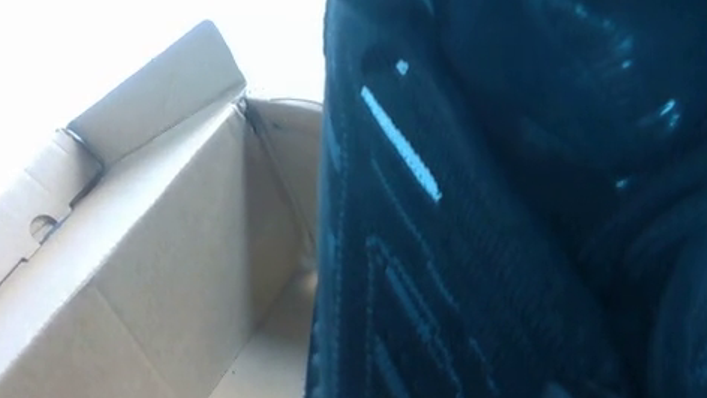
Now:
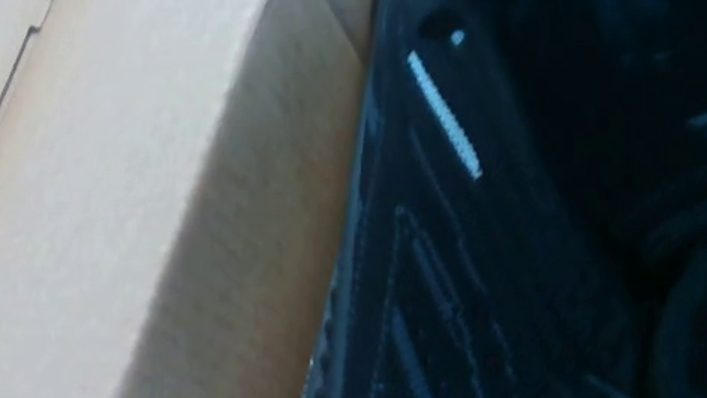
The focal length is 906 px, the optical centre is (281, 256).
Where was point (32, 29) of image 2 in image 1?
[23, 259]
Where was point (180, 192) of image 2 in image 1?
[0, 371]
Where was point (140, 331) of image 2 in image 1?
out of view
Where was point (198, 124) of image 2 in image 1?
[21, 345]
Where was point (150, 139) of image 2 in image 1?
[9, 345]
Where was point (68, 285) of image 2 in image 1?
out of view
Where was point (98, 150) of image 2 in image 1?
out of view
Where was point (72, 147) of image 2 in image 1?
out of view
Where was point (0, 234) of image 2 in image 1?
out of view
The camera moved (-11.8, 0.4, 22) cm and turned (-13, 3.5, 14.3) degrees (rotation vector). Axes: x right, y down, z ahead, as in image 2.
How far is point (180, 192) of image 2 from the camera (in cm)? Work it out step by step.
Same point in image 1: (0, 371)
Lens distortion: small
Corrected for the turn = (0, 371) rotated by (13, -3.5, -14.3) degrees = (-46, 240)
Parallax in x = -46 − 180 = -226 px
Pixels from centre = -46 − 281 = -327 px
Depth = (focal length × move right − pixels from centre × move ahead) ÷ parallax = (906 × (-11.8) − (-327) × 22) ÷ (-226) = (-10690.8 − (-7194)) ÷ (-226) = -3496.8 ÷ (-226) = 15.5 cm
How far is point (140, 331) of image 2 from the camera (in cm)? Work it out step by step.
Same point in image 1: out of view, so can't triangulate
Depth ≈ 15.5 cm
